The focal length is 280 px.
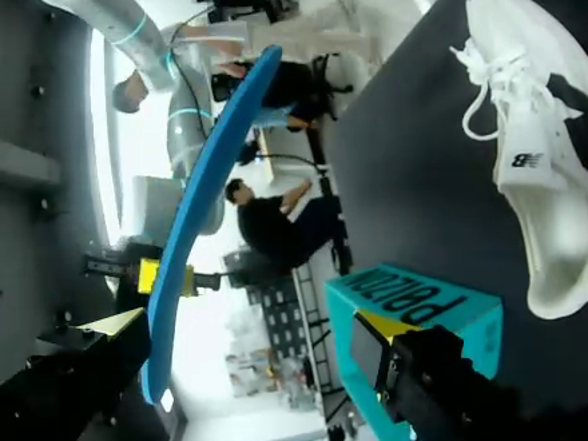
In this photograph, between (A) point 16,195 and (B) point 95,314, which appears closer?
(A) point 16,195

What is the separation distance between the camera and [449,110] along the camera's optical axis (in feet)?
1.076

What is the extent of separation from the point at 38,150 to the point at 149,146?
4.705ft

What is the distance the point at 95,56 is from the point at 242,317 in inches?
144.07

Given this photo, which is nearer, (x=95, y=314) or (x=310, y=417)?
(x=95, y=314)

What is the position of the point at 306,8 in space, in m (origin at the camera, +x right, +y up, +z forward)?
(0.217, 2.113, 2.263)

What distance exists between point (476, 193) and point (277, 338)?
9.104 ft

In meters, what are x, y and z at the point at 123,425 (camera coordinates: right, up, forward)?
(-2.033, -2.708, 2.411)

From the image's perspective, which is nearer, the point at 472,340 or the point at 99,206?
the point at 472,340

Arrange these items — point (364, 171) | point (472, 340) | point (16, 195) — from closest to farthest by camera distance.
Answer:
point (472, 340)
point (364, 171)
point (16, 195)

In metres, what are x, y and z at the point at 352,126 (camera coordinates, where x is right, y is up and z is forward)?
(0.148, 0.228, 0.659)

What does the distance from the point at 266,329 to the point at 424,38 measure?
284.8 cm

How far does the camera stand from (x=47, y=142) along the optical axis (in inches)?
90.90

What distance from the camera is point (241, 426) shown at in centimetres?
290.0

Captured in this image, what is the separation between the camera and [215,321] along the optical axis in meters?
3.084

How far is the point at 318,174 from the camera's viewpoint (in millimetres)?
3268

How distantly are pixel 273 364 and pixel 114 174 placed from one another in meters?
3.020

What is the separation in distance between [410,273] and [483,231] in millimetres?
229

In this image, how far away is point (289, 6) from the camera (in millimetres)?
2618

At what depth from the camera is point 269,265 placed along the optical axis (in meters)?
2.715

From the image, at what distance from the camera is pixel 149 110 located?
293.9cm

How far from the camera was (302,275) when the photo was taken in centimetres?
324.0

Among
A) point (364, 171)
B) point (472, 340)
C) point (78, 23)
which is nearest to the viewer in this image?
point (472, 340)
